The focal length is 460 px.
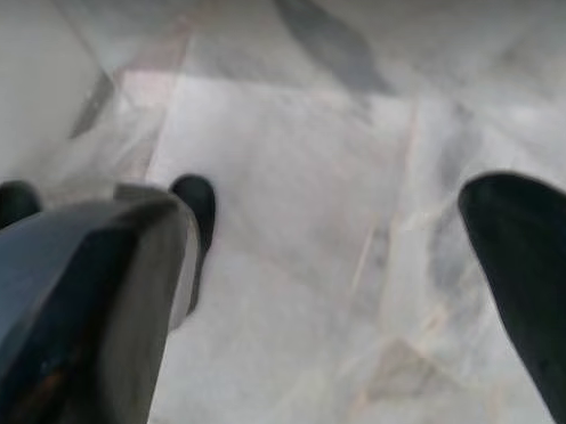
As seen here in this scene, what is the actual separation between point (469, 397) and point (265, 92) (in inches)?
20.75

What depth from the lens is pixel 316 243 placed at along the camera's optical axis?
0.653m

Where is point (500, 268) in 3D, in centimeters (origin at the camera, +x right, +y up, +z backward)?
(4.2, -1.1, -9.2)

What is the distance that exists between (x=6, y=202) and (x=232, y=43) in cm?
36.9

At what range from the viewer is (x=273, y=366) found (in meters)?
0.660

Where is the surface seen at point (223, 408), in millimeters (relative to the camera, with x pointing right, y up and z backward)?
(-85, -275, -658)

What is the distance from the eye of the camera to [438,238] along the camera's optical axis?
669 mm

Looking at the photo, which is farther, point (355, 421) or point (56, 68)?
point (355, 421)

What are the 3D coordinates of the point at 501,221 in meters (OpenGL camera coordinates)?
(0.041, -0.002, -0.089)

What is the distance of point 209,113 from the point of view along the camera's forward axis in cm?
62.3

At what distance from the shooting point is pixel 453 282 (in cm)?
67.7

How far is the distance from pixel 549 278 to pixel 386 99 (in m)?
0.596

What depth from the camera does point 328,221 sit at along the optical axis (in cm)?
65.1

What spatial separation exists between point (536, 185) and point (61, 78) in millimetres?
640

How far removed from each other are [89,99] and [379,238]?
1.456ft

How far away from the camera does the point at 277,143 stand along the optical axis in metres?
0.634

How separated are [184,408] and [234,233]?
25.6 cm

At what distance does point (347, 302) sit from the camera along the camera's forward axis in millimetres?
663

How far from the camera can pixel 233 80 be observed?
621 millimetres
